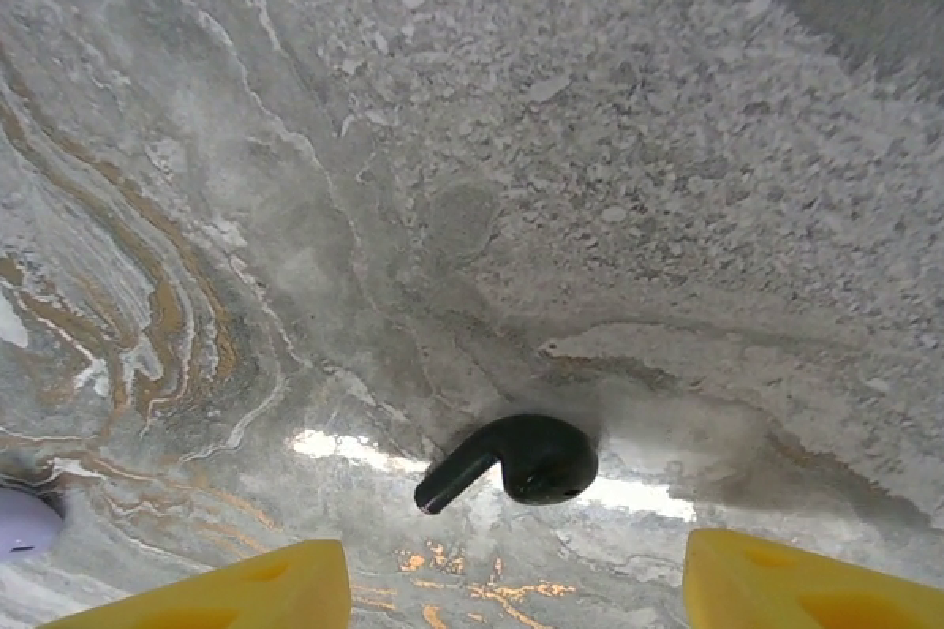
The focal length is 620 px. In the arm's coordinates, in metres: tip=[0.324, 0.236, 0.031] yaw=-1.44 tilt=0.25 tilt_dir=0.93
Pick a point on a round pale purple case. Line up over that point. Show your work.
Round pale purple case: pixel (29, 525)
Going straight down, the gripper lands at: (531, 501)
Error right in the picture ≈ -0.101 m
Error up in the picture ≈ -0.009 m
Picture right, in the arm's axes = (cos(yaw), sin(yaw)) = (cos(-1.44), sin(-1.44)) = (0.130, -0.991)
Picture up, in the arm's axes = (-sin(yaw), cos(yaw)) = (0.991, 0.130)
Move = error right × picture right + error up × picture up = -0.101 × (0.130, -0.991) + (-0.009) × (0.991, 0.130) = (-0.022, 0.099) m
Goal = tip + move = (0.324, 0.236) + (-0.022, 0.099) = (0.302, 0.335) m
Length of the move = √((-0.022)² + 0.099²) = 0.101 m
Lined up to begin with (within 0.02 m)? 0.101 ≥ 0.02, so no
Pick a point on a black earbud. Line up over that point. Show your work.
Black earbud: pixel (546, 455)
Going straight down, the gripper lands at: (531, 501)
Error right in the picture ≈ 0.003 m
Error up in the picture ≈ 0.013 m
Picture right, in the arm's axes = (cos(yaw), sin(yaw)) = (cos(-1.44), sin(-1.44)) = (0.130, -0.991)
Picture up, in the arm's axes = (-sin(yaw), cos(yaw)) = (0.991, 0.130)
Move = error right × picture right + error up × picture up = 0.003 × (0.130, -0.991) + 0.013 × (0.991, 0.130) = (0.013, -0.001) m
Goal = tip + move = (0.324, 0.236) + (0.013, -0.001) = (0.337, 0.235) m
Length of the move = √(0.013² + (-0.001)²) = 0.013 m
Lined up to begin with (within 0.02 m)? 0.013 < 0.02, so yes
